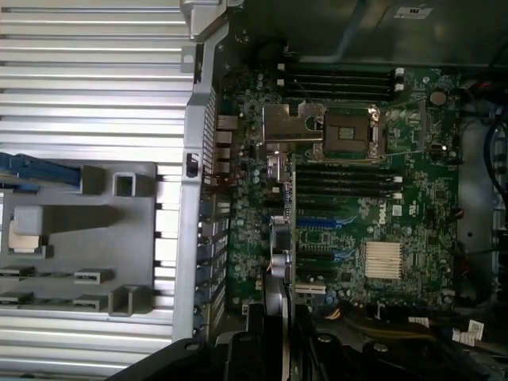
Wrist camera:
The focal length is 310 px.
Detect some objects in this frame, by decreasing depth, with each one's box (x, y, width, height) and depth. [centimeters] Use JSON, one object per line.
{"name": "blue plastic part", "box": [297, 215, 60, 14], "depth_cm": 39.7}
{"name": "green motherboard", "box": [220, 68, 242, 245], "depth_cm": 39.7}
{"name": "silver heatsink", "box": [365, 242, 37, 37], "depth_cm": 38.7}
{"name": "blue plastic part", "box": [332, 248, 24, 14], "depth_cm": 38.6}
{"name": "blue plastic part", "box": [0, 152, 81, 39], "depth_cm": 30.9}
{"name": "blue plastic part", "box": [193, 314, 13, 15], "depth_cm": 28.1}
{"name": "blue plastic part", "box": [199, 200, 14, 18], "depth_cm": 27.7}
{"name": "blue plastic part", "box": [197, 244, 16, 17], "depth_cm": 27.5}

